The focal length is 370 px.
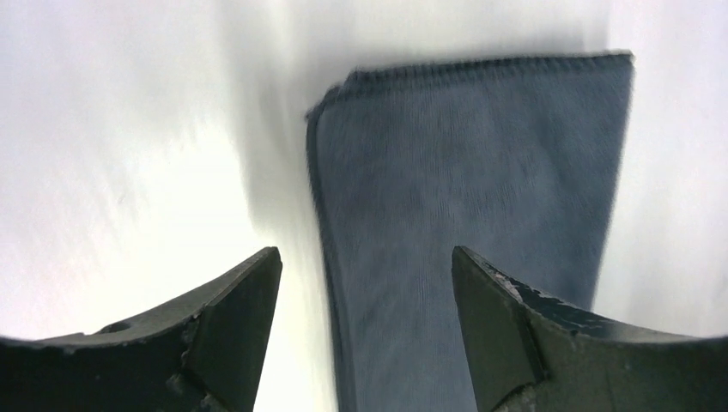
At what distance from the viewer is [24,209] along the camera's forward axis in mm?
160

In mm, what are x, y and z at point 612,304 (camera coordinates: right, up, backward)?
(153, -61, -231)

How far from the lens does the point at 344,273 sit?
0.633ft

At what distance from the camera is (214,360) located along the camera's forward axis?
8.5 cm

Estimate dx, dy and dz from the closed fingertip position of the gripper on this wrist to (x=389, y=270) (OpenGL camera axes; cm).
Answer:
(1.2, -1.5, -4.8)

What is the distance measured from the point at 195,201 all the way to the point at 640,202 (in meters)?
0.240

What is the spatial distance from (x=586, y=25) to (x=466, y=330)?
15.4 centimetres

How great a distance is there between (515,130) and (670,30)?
9.2 cm

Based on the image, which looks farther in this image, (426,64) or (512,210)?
(512,210)

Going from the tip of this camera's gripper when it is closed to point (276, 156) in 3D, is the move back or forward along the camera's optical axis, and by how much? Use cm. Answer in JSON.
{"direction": "forward", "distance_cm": 2.2}

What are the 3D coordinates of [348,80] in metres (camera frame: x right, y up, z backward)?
(-0.010, 0.056, -0.162)

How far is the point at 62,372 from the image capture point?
0.046 m

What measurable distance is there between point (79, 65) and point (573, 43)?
0.217 metres

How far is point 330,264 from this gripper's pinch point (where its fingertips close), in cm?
4.5

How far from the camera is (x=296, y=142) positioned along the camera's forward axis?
0.559ft

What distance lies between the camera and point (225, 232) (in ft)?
0.577

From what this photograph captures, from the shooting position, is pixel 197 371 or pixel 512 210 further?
pixel 512 210

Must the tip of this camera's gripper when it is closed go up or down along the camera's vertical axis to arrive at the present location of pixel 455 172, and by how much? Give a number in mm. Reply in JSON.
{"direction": "up", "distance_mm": 36}

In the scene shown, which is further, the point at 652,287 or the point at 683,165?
the point at 652,287

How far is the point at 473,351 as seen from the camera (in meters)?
0.117

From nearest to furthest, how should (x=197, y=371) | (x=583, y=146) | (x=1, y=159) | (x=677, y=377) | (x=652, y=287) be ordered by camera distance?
(x=677, y=377)
(x=197, y=371)
(x=1, y=159)
(x=583, y=146)
(x=652, y=287)

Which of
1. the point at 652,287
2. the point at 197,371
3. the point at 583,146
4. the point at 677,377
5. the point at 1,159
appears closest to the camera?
the point at 677,377

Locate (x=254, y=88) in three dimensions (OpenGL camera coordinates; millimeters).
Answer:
(-50, 51, -160)

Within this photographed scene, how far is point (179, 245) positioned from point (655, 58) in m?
0.252

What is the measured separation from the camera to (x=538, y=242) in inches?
8.12

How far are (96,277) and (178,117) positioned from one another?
8.7cm

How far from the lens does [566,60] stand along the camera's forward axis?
17.3 cm
